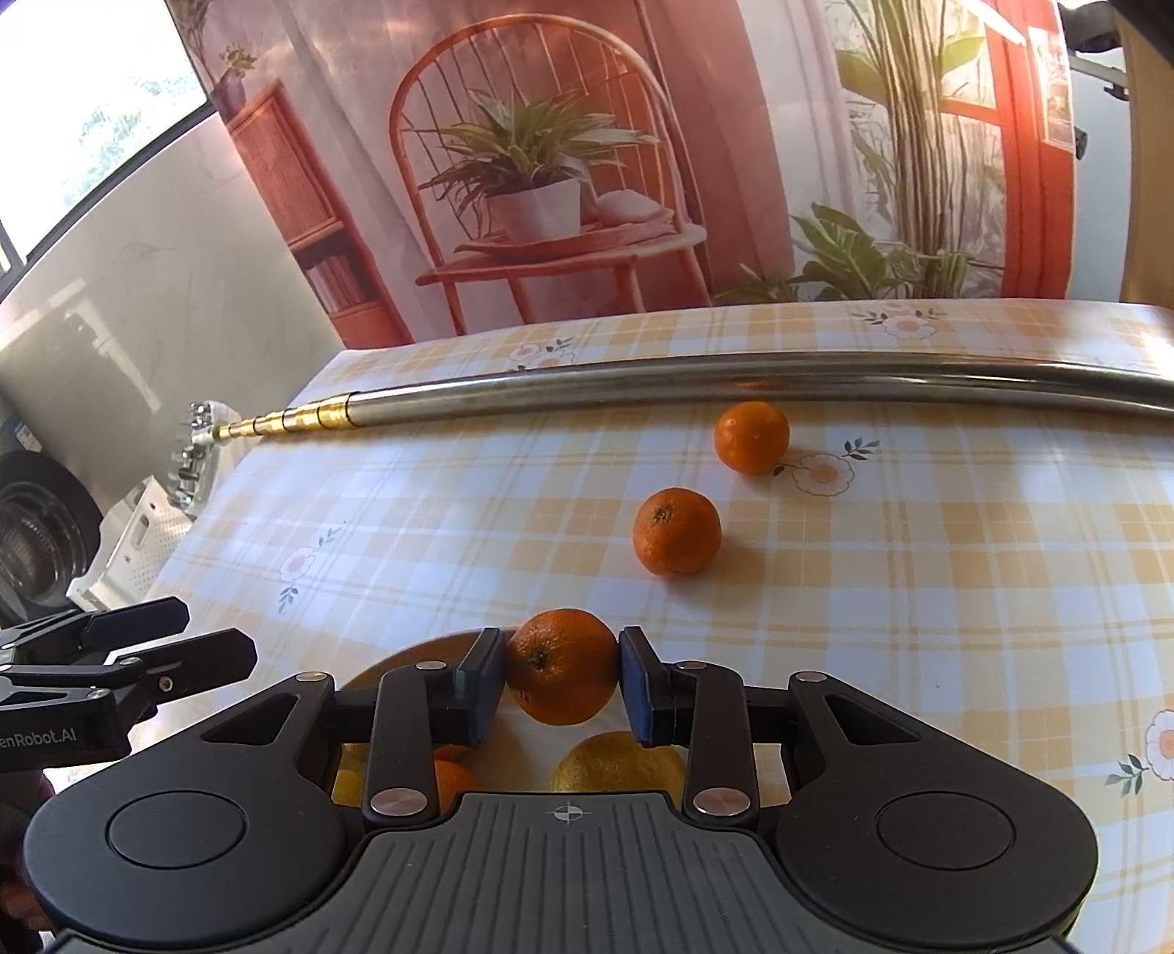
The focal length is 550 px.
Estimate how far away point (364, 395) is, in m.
0.418
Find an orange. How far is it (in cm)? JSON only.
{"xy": [560, 657], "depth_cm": 13.0}
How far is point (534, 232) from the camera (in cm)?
70.4
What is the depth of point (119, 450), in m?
1.095
